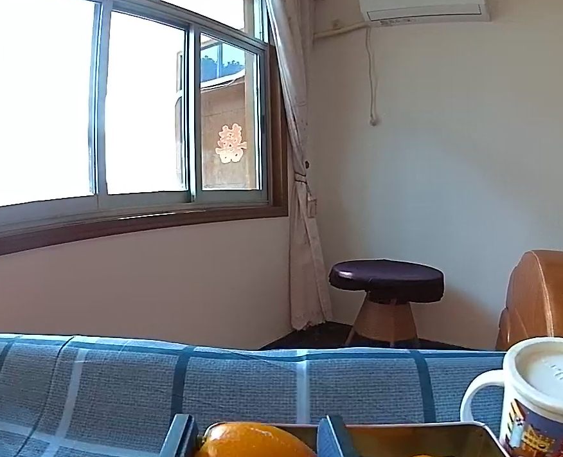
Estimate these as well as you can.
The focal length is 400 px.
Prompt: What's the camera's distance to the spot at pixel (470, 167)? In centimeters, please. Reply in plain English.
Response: Measured from the camera, the spot at pixel (470, 167) is 212.6 cm away.

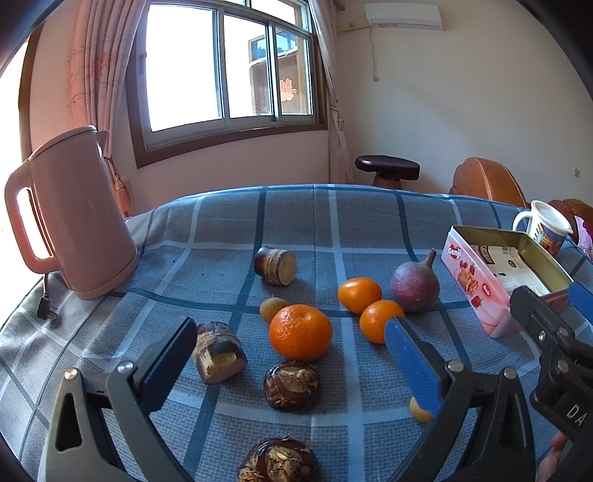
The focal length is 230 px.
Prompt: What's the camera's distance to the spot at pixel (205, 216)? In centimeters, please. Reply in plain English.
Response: Measured from the camera, the spot at pixel (205, 216) is 32.4 cm away.

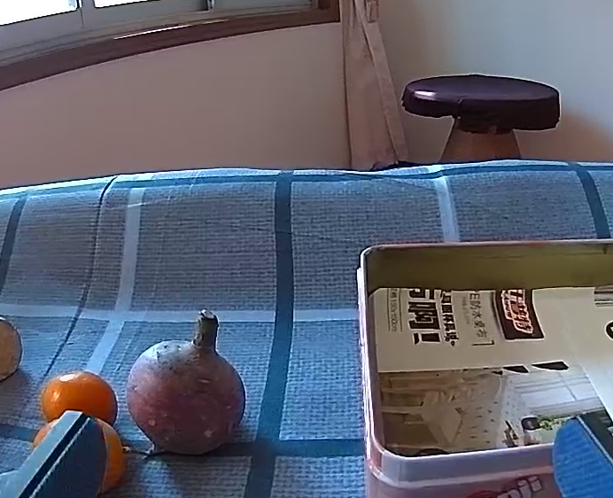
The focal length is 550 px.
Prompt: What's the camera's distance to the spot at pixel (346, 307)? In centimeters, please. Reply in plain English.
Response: Measured from the camera, the spot at pixel (346, 307) is 32.4 cm away.

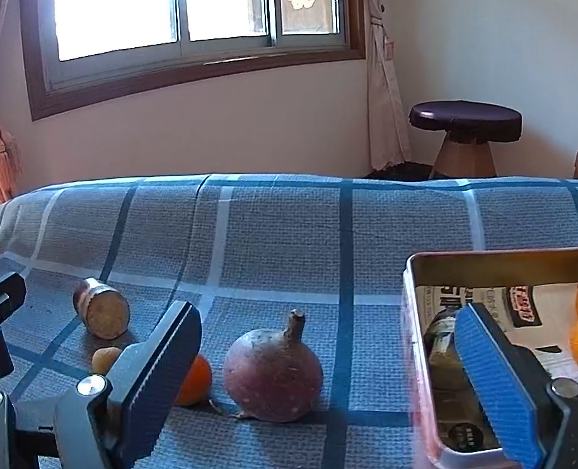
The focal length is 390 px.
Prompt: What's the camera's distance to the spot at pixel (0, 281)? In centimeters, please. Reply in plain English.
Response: Measured from the camera, the spot at pixel (0, 281) is 15.4 cm away.

